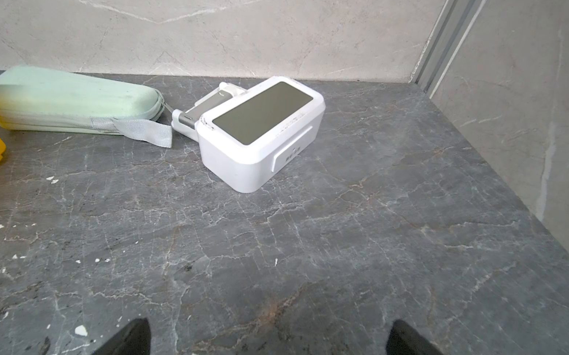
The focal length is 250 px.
<question>Could you check if the surface at column 396, row 338 is closer to the camera than 5 cm?</question>
<answer>No.</answer>
<question>Which lies at a shorter distance from the camera: the surface at column 172, row 162 or the surface at column 146, row 19?</question>
<answer>surface at column 172, row 162</answer>
<question>whether the surface at column 325, row 224 is farther from the viewer than the surface at column 20, row 32</question>
<answer>No.</answer>
<question>How far away does the surface at column 207, row 188 sit from the point where this was shot in centimetres?</question>
<answer>23.1</answer>
<question>How far away from the viewer does the surface at column 474, row 210 sit in centimetres?</question>
<answer>24.7</answer>
<question>What is the Euclidean distance between the surface at column 474, row 210 and the surface at column 146, row 19 in centimetres?</question>
<answer>47.1</answer>
<question>Length of the straight line joining the surface at column 172, row 162 and the surface at column 207, row 188 in centimetres?</question>
<answer>5.2</answer>
